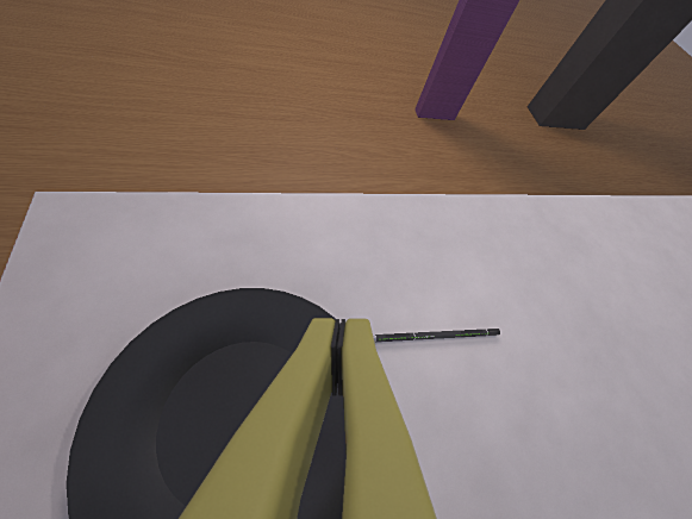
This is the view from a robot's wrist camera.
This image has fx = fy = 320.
The camera sees the point at <47, 255> at a depth of twenty-seven centimetres.
From the lens, the plate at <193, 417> is about twenty-four centimetres away.
The TCP, moving up or down in the tool frame to center on the plate, needs to go eleven centimetres down.
Moving straight along its axis, the tool tip reaches the level of the point at <117, 454> after five centimetres.
Distance from the fingertips to the pen: twenty centimetres.
Getting the TCP in line with the point at <117, 454> takes sixteen centimetres to the left and twelve centimetres down.
For a straight-on approach to the point at <4, 421>, shift the end effector twenty-four centimetres to the left and ten centimetres down.
